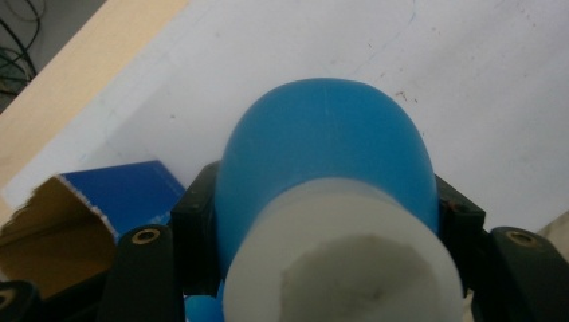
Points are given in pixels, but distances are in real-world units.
the point at (154, 59) distance from the point at (252, 26) = 128 millimetres
distance camera to the point at (11, 138) = 383 millimetres
sensor-to-point at (281, 129) distance = 77 millimetres
